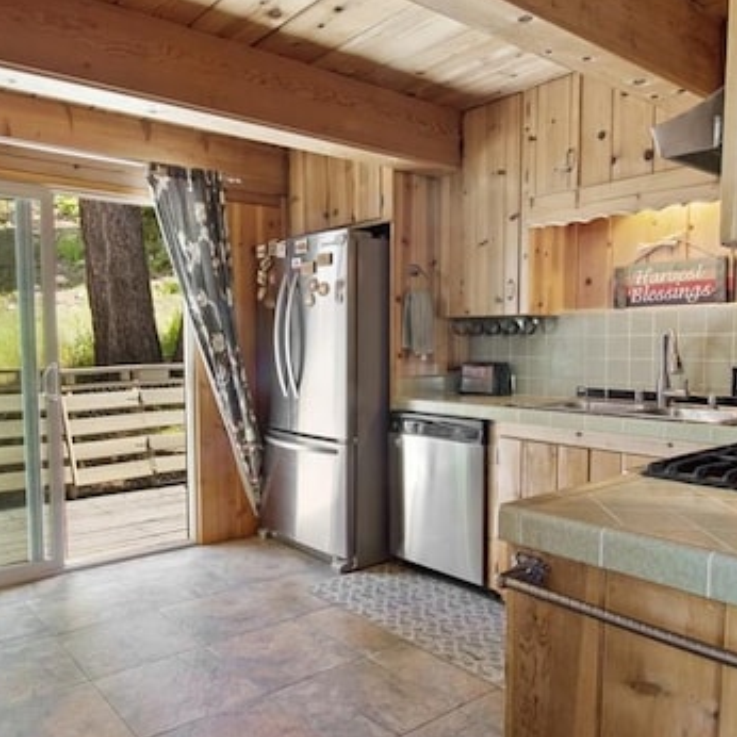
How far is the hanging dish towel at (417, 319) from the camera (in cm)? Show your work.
Edge pixels: (419, 289), (419, 357)
Real size ~ 36.8 cm
Size in pixels = 357 - 289 = 68 px
Focal length ~ 640 px
Depth = focal length * real size / size in pixels = 640 * 36.8 / 68 = 346.4 cm
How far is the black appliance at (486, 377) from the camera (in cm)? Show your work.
Edge pixels: (459, 377), (513, 379)
Real size ~ 29.5 cm
Size in pixels = sqrt((513 - 459)**2 + (379 - 377)**2) = 54 px
Depth = focal length * real size / size in pixels = 640 * 29.5 / 54 = 349.6 cm
